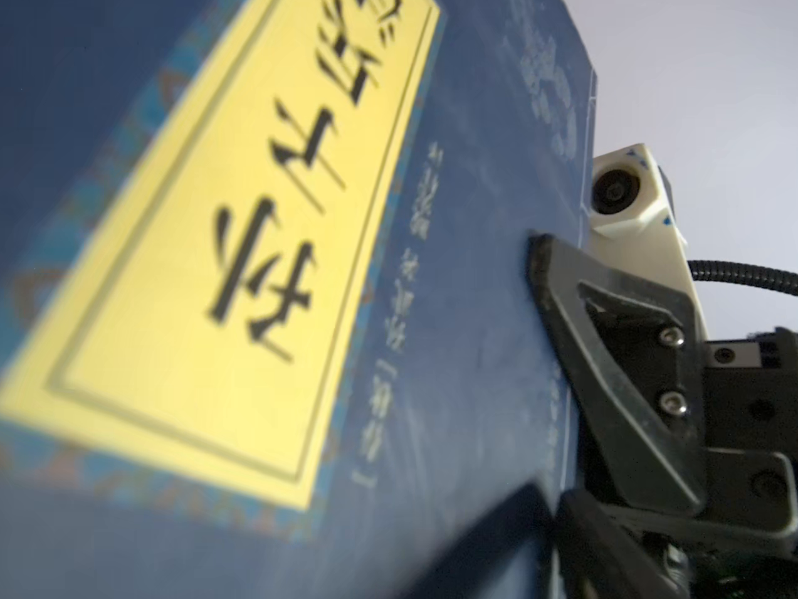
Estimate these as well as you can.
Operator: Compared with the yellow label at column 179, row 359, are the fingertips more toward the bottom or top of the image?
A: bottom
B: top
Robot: A
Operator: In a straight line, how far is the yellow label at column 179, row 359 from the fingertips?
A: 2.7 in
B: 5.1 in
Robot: A
